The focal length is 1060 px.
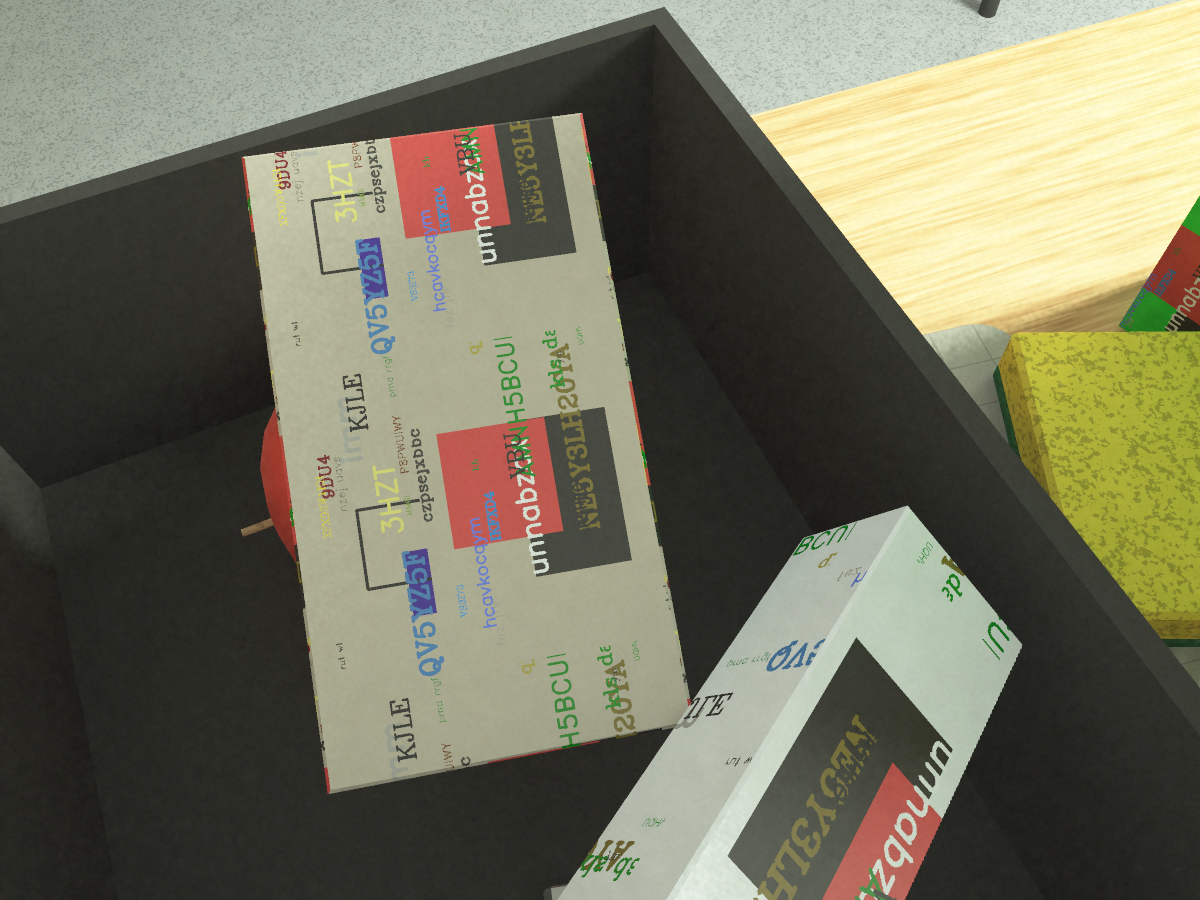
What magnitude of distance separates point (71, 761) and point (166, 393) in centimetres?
12.8

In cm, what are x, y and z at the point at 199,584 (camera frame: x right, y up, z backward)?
(-13.8, -4.6, -36.5)

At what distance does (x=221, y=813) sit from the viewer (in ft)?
1.06

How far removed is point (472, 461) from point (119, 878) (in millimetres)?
189

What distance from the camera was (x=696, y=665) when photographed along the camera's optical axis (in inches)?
13.62

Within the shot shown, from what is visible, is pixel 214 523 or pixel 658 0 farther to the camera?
pixel 658 0

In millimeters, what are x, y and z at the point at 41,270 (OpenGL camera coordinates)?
(-166, 53, -314)

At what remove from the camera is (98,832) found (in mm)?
316

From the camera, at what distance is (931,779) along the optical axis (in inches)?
8.28

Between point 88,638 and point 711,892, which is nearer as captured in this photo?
point 711,892

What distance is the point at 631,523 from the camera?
0.762 ft

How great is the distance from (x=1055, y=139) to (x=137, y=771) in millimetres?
454

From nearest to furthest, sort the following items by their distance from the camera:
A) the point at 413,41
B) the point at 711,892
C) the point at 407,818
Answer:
1. the point at 711,892
2. the point at 407,818
3. the point at 413,41

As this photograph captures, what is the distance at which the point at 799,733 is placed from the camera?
0.644 feet

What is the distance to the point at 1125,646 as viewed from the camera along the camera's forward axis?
226mm

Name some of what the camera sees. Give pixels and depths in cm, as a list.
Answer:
- box (461, 451): 23.2 cm

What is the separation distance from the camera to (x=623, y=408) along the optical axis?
0.775 ft

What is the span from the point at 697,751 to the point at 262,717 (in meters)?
0.19
